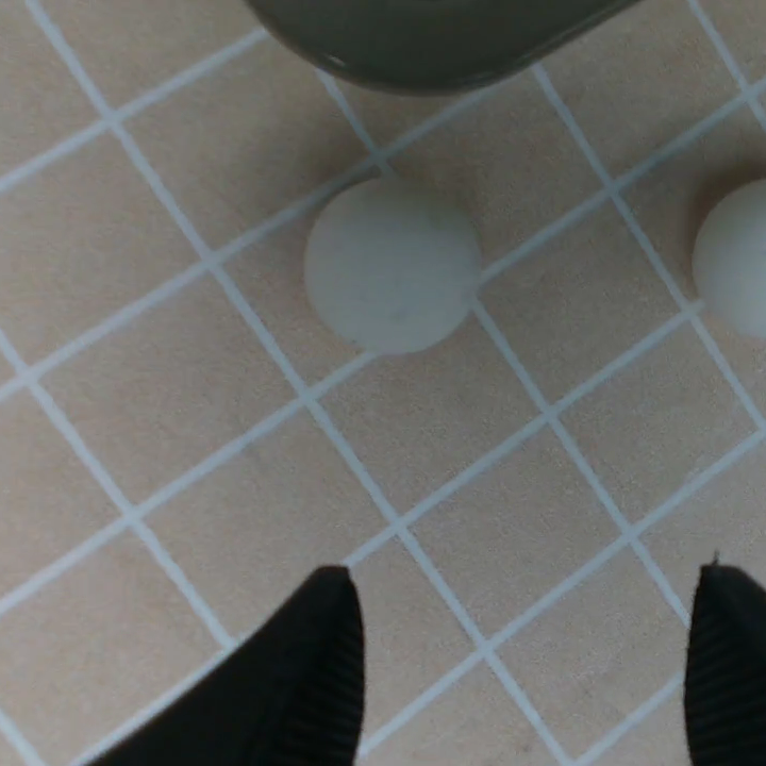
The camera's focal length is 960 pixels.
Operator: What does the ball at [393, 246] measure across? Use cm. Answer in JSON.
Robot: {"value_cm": 3.8}
